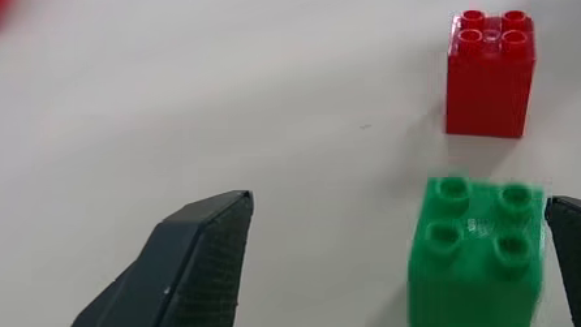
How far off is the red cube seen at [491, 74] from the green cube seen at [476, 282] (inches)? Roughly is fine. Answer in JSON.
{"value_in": 4}
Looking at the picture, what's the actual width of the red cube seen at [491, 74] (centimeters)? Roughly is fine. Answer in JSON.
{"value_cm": 3}
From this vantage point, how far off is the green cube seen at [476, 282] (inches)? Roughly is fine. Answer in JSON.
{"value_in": 5}
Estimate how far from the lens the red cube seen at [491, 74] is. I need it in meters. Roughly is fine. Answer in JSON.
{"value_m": 0.19}
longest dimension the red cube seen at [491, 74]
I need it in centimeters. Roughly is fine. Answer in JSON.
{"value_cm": 5}
